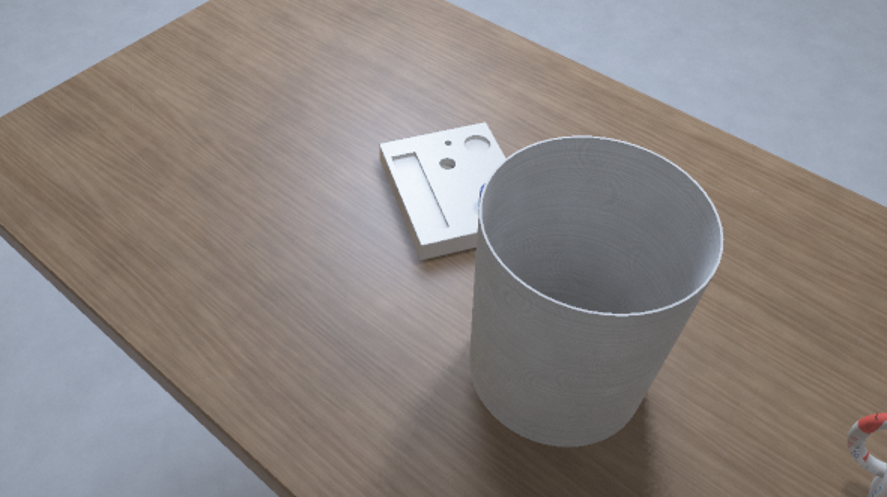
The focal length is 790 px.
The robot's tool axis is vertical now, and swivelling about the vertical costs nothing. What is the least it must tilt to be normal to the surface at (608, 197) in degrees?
88°
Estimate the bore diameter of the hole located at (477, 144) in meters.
0.024 meters
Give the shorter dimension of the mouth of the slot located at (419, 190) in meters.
0.023 meters
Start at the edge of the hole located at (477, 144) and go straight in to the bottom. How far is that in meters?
0.005 meters
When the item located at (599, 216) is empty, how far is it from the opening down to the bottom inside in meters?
0.159 meters
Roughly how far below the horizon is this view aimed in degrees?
51°
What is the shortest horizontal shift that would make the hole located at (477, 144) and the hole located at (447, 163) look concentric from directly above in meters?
0.038 meters
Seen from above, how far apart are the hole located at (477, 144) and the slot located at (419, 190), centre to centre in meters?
0.079 meters
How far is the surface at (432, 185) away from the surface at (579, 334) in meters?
0.274 meters
